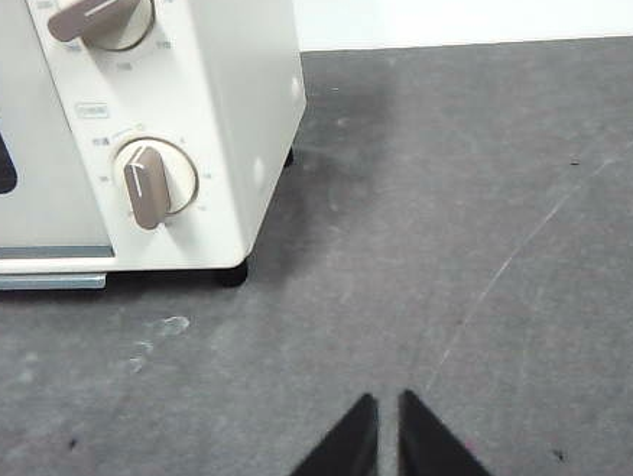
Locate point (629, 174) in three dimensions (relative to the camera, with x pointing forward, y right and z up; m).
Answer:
(0.416, 0.207, 0.042)

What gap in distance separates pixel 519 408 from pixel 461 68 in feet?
1.413

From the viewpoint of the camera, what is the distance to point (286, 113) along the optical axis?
40.4cm

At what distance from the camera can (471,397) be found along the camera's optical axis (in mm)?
270

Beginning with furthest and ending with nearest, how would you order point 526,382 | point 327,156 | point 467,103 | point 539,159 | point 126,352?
1. point 467,103
2. point 327,156
3. point 539,159
4. point 126,352
5. point 526,382

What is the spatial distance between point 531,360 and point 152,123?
0.639 feet

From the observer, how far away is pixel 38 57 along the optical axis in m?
0.280

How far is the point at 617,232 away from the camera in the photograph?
361 millimetres

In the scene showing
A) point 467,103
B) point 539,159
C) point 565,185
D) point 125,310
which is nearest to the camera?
point 125,310

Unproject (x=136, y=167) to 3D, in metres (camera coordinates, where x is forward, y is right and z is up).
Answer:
(0.280, -0.074, 0.029)

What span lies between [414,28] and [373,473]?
0.642 metres

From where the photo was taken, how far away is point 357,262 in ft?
1.195

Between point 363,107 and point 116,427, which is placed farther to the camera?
point 363,107

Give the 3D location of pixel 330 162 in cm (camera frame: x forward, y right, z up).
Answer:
(47.7, 1.0, 5.5)

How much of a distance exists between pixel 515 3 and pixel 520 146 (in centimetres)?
25.9

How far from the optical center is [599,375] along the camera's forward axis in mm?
271

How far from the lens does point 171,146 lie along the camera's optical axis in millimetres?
291

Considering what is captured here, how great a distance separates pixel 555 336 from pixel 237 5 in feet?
0.707

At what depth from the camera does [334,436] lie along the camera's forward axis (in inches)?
3.96

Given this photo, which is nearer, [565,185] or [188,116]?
[188,116]

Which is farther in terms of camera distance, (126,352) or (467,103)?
(467,103)

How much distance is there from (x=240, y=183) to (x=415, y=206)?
5.51 inches

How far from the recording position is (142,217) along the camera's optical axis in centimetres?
29.1
